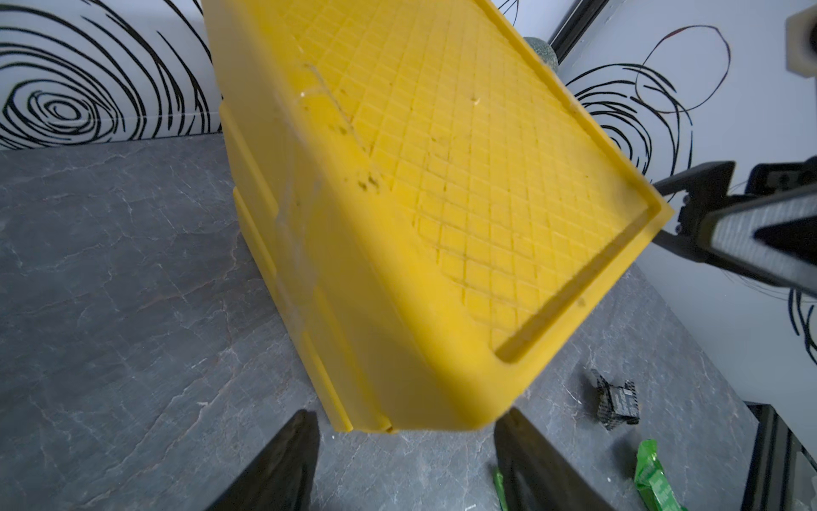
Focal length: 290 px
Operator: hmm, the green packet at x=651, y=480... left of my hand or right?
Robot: right
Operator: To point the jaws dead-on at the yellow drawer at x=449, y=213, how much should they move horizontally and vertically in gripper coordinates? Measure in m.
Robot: right 0.016 m, then up 0.055 m
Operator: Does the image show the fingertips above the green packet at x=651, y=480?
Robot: yes
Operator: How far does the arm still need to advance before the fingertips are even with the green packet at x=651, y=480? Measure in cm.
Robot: approximately 12.5 cm
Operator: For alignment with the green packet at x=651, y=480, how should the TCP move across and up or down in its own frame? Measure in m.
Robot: right 0.288 m, then down 0.279 m
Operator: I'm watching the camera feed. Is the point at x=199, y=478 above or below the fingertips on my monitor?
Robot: below
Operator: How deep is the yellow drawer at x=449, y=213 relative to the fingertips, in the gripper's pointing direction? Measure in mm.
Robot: approximately 37 mm
